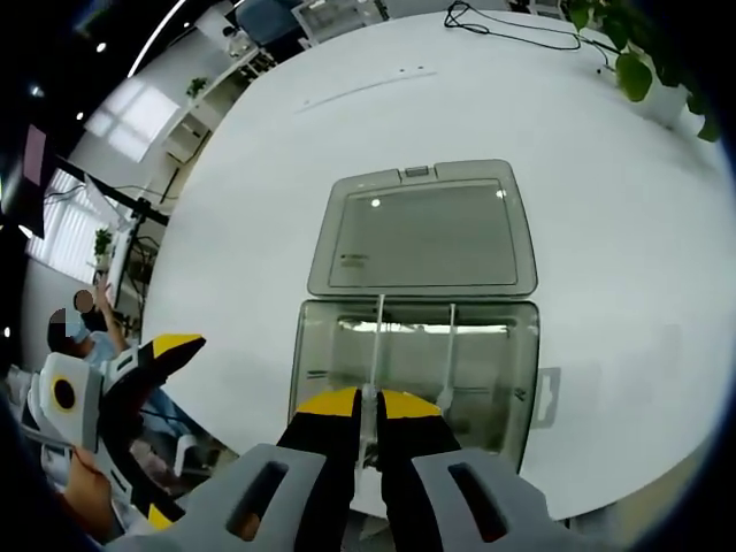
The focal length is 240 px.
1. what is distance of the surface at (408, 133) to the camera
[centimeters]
24.6
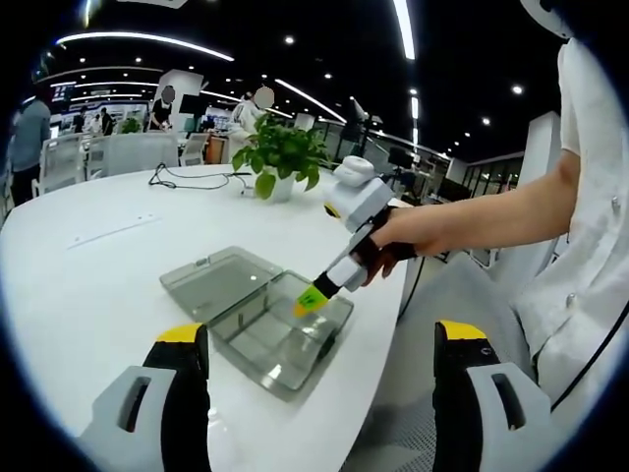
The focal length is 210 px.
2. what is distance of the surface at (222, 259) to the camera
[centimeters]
32.2
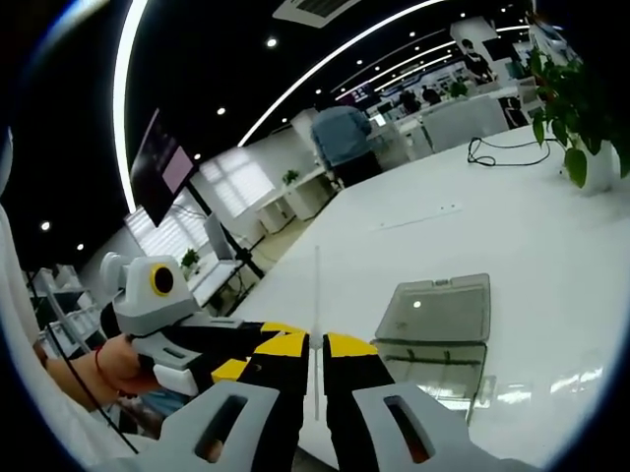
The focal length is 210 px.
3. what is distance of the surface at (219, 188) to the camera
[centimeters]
480.7
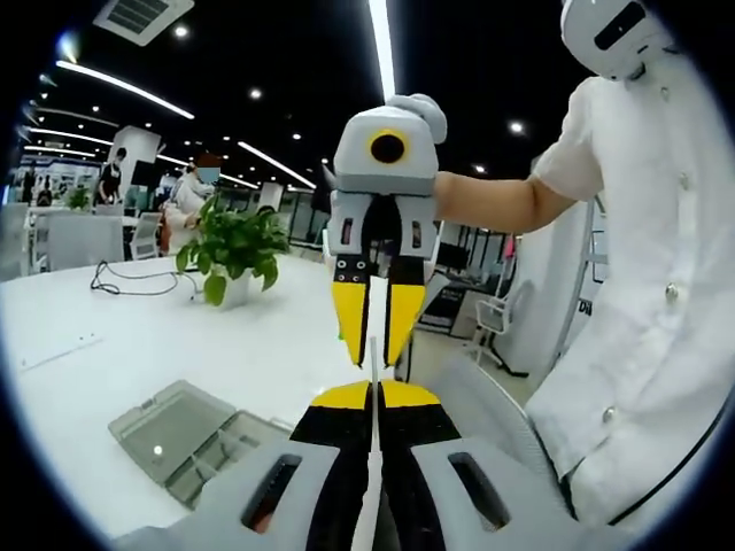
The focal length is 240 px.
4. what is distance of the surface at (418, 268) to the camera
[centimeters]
14.6
